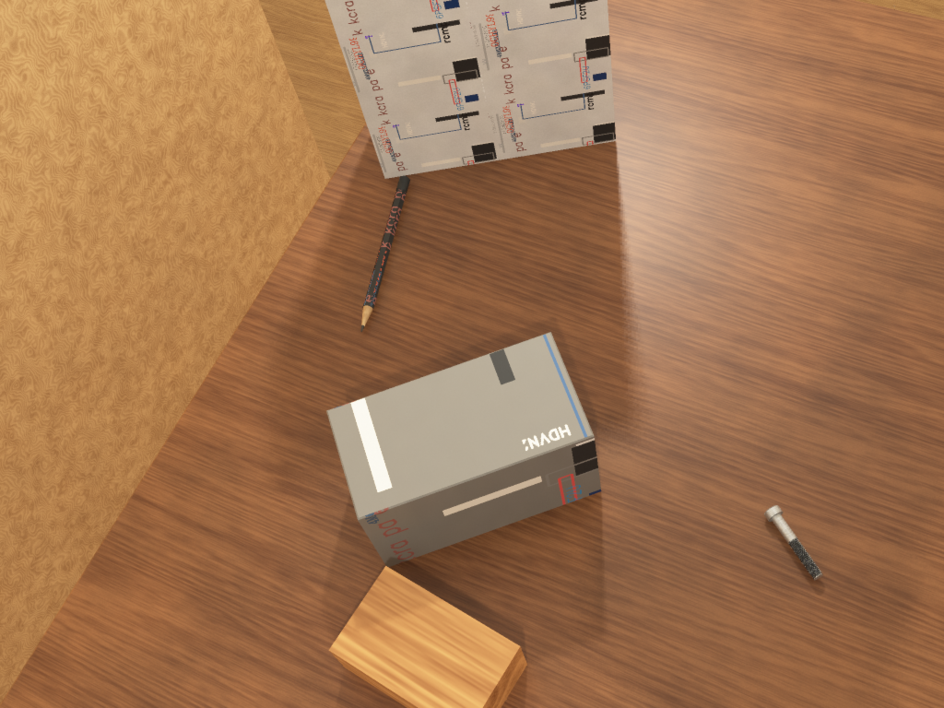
Q1. how far behind the block at pixel (426, 649), depth-wise, is the pencil at pixel (384, 249) in centimeters? A rough figure will do. Tell me briefly.
A1. Estimated 16 centimetres.

Q2. Do you think the bolt at pixel (793, 540) or the point at (762, 33) is closer to the camera? Tell me briefly.
A2. The bolt at pixel (793, 540), by the look of it.

Q3. Tell me the distance from the camera to the box at pixel (466, 450). (in centimeters) A rough figure will do. Tell me briefly.
A3. Roughly 63 centimetres.

